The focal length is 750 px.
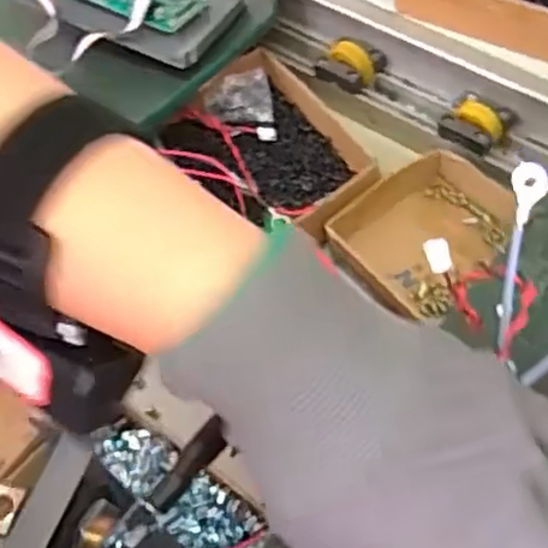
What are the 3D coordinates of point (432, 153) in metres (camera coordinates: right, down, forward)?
(0.147, -0.112, 0.687)

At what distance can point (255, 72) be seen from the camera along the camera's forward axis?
76.7 centimetres

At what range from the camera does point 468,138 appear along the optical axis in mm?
672

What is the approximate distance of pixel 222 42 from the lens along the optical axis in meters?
0.734

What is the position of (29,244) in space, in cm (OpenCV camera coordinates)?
(-6.5, -0.8, 21.9)

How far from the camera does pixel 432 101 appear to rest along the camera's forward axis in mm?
726

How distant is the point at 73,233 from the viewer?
21.9 centimetres

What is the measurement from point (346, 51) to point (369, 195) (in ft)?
0.535

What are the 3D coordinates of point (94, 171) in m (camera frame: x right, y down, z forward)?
(-0.049, -0.029, 0.221)

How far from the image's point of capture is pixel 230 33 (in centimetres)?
74.3

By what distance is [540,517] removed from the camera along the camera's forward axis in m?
0.230

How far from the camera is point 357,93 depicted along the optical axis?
0.747m

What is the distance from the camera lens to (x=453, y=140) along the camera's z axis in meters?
0.681
